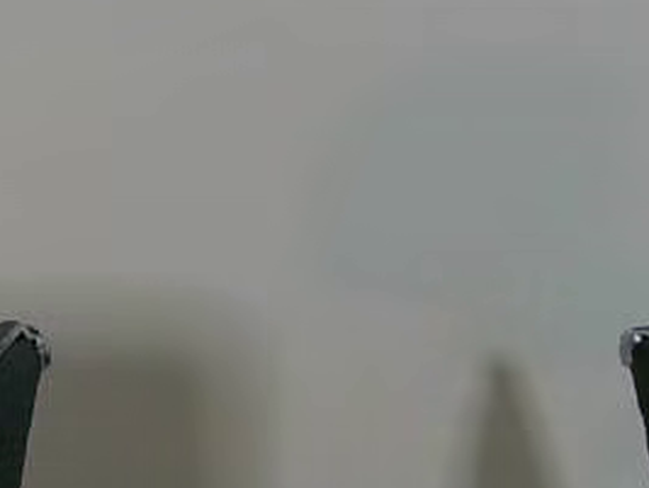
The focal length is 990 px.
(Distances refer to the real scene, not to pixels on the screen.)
Tell me the distance between the spot at (499, 433) and the spot at (1, 399). A rough figure will do.
8 cm
What's the distance from my viewpoint to the spot at (436, 176)? A rough figure will do.
16 cm
Work out which of the spot at (1, 399) and the spot at (499, 433) is closer to the camera.
the spot at (1, 399)
Give me the depth of the spot at (261, 280). A rough figure will do.
16 cm
What's the depth of the spot at (190, 396) in this frame? A rough figure will do.
15 cm
distance camera the spot at (448, 345)
A rough figure will do.
16 cm
